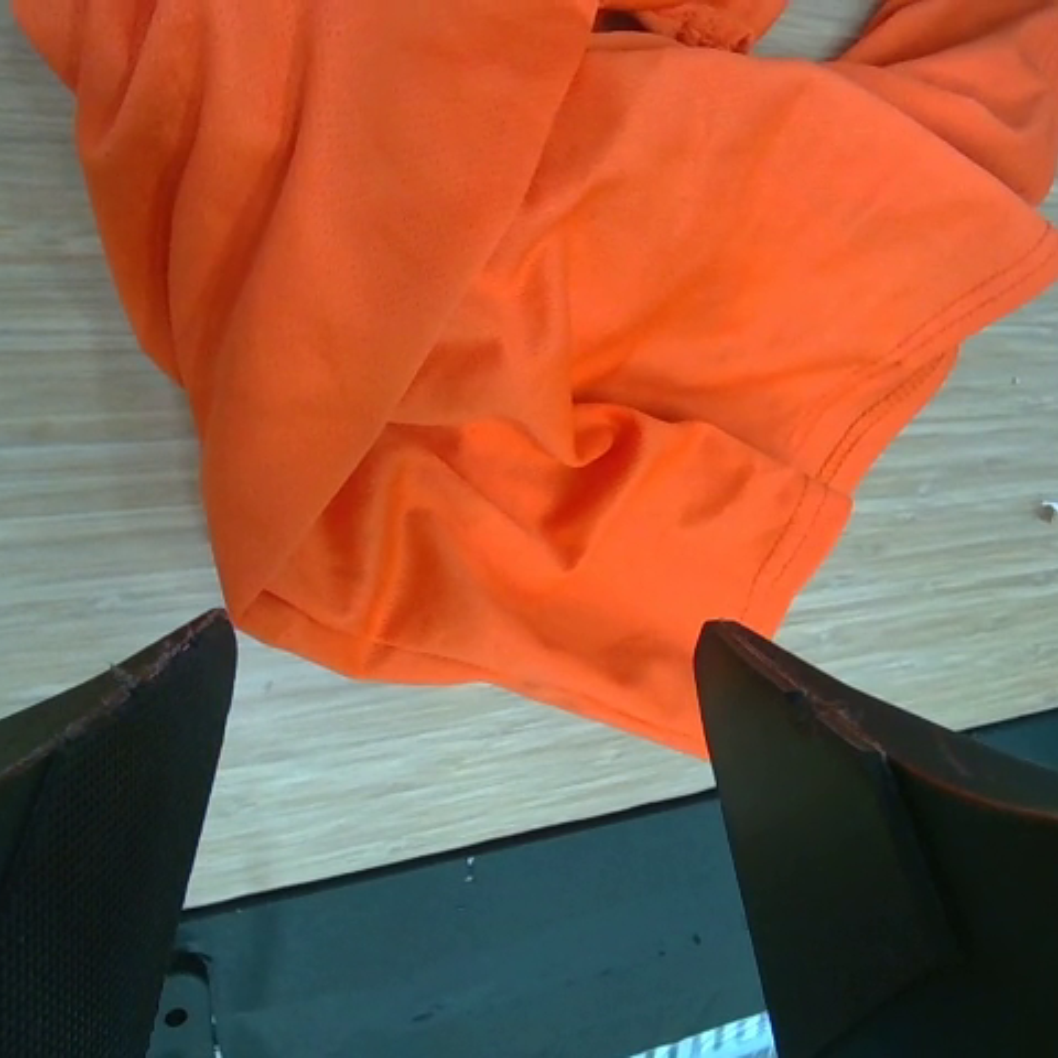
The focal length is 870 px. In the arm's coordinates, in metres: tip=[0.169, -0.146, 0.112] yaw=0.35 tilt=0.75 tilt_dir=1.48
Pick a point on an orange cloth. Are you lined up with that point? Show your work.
Orange cloth: pixel (545, 318)
Spot straight below the gripper: (358, 542)
Error right in the image ≈ 0.042 m
Error up in the image ≈ 0.056 m
Image right, in the arm's axes = (cos(yaw), sin(yaw)) = (cos(0.35), sin(0.35)) = (0.939, 0.343)
Image up, in the arm's axes = (-sin(yaw), cos(yaw)) = (-0.343, 0.939)
Move = error right × image right + error up × image up = 0.042 × (0.939, 0.343) + 0.056 × (-0.343, 0.939) = (0.020, 0.067) m
New position = tip + move = (0.169, -0.146) + (0.020, 0.067) = (0.189, -0.079) m
Length of the move = √(0.020² + 0.067²) = 0.070 m
Lined up (within 0.02 m)? 0.070 ≥ 0.02, so no
